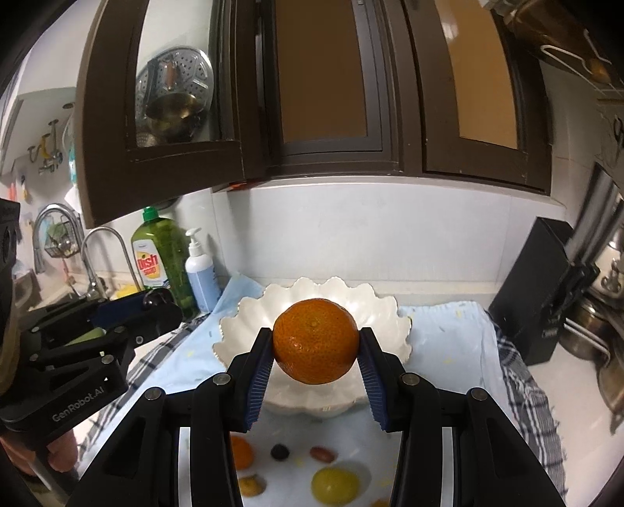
Measured from the camera, the spot at (214, 126) sits behind the spot at (374, 461) by 15.6 cm.
Ranking the spot at (184, 193) and the spot at (395, 383) by depth, the farther comes out as the spot at (184, 193).
From where the picture was taken, the spot at (395, 139) is about 44.6 cm away.
The camera is separated from the spot at (366, 164) by 48.6 cm.
The Euclidean distance from the spot at (184, 193) to the spot at (395, 139) measures 42.6 cm.
Relative to the camera, the spot at (178, 288) sits at a depth of 43.9 cm.
Straight-line distance, the spot at (395, 383) to the spot at (214, 126): 45.9 cm.
